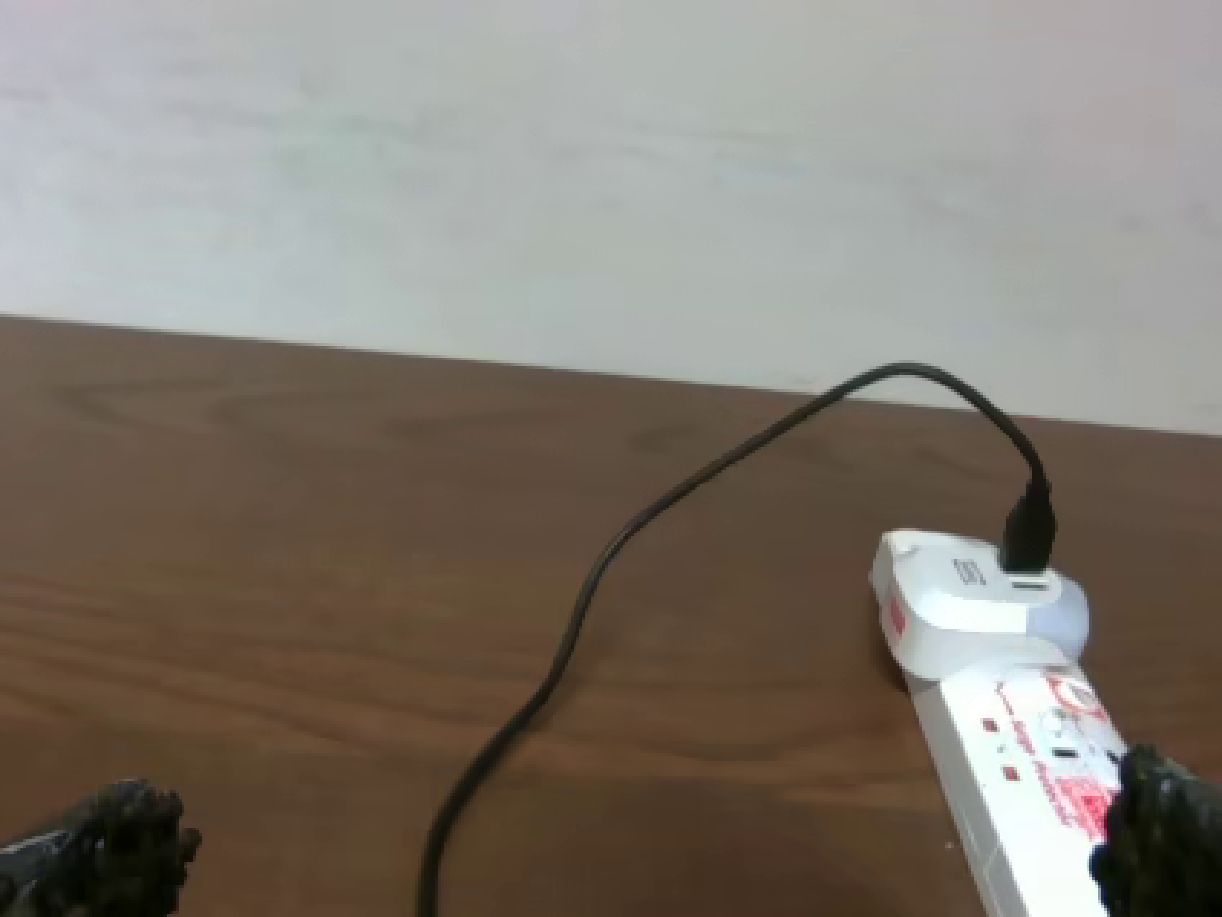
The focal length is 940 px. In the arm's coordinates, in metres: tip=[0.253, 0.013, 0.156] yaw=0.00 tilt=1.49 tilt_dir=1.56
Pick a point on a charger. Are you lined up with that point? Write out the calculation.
Charger: at (563, 641)
Going straight down, the gripper lands: below the image
Error right in the image ≈ -0.011 m
Error up in the image ≈ 0.239 m
Image right, in the arm's axes = (cos(yaw), sin(yaw)) = (cos(0.00), sin(0.00)) = (1.000, 0.000)
Image up, in the arm's axes = (-sin(yaw), cos(yaw)) = (0.000, 1.000)
Move = error right × image right + error up × image up = -0.011 × (1.000, 0.000) + 0.239 × (0.000, 1.000) = (-0.011, 0.239) m
Target = tip + move = (0.253, 0.013) + (-0.011, 0.239) = (0.242, 0.252) m
Distance to move = √((-0.011)² + 0.239²) = 0.239 m
Lined up (within 0.02 m)? 0.239 ≥ 0.02, so no
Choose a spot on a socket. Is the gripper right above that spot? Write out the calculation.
Socket: at (1024, 803)
Going straight down, the gripper lands: below the image
Error right in the image ≈ 0.138 m
Error up in the image ≈ 0.146 m
Image right, in the arm's axes = (cos(yaw), sin(yaw)) = (cos(0.00), sin(0.00)) = (1.000, 0.000)
Image up, in the arm's axes = (-sin(yaw), cos(yaw)) = (0.000, 1.000)
Move = error right × image right + error up × image up = 0.138 × (1.000, 0.000) + 0.146 × (0.000, 1.000) = (0.138, 0.146) m
Target = tip + move = (0.253, 0.013) + (0.138, 0.146) = (0.391, 0.159) m
Distance to move = √(0.138² + 0.146²) = 0.201 m
Lined up (within 0.02 m)? 0.201 ≥ 0.02, so no
